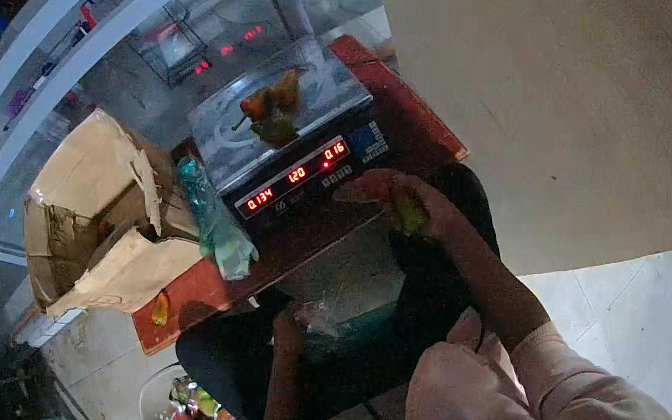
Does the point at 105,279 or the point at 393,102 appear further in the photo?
the point at 393,102

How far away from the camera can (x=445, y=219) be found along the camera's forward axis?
456 millimetres

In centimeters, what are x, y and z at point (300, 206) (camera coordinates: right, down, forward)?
(-6.7, -0.7, 61.2)

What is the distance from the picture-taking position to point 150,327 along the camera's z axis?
623 millimetres

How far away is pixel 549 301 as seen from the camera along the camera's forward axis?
874 millimetres

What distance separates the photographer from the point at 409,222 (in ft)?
1.539

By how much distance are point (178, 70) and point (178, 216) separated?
11.022 ft

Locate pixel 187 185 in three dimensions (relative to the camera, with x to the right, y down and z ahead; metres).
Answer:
(-0.300, -0.052, 0.601)

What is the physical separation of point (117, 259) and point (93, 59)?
416mm

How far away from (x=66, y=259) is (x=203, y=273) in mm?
375

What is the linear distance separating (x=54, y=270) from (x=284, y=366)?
577 millimetres

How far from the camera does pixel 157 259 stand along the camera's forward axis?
48.9 centimetres

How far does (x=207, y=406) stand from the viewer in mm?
651

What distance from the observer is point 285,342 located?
50.0 cm

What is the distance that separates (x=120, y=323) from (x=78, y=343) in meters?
0.325

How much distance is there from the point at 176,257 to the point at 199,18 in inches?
138.04

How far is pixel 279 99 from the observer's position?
1.882ft

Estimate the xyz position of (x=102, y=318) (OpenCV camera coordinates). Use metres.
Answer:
(-1.106, 0.519, 1.171)

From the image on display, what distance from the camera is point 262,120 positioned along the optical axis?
57.4 centimetres
